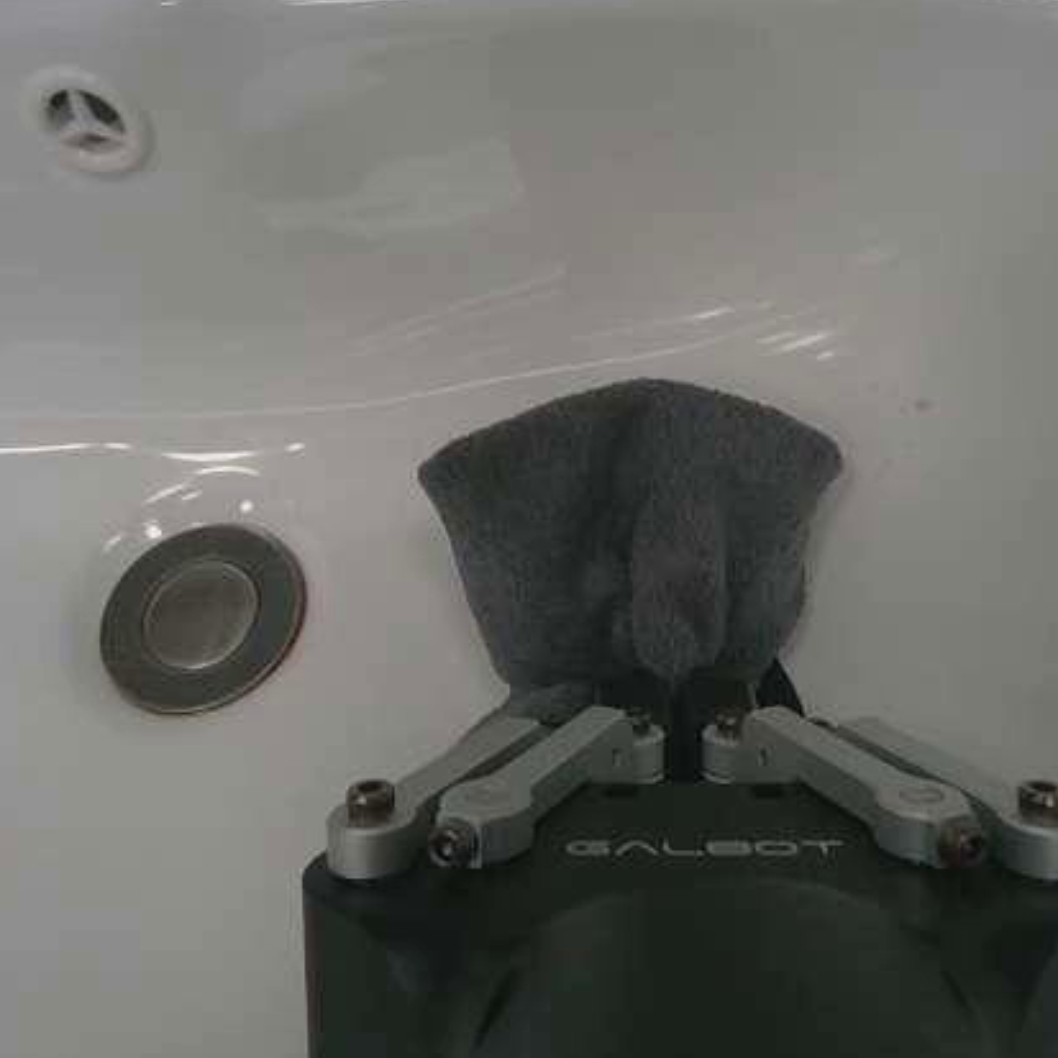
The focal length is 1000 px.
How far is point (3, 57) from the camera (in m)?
0.239
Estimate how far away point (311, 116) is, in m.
0.248
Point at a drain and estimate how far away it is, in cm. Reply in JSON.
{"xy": [201, 616], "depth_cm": 28.8}
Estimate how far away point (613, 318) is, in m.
0.274
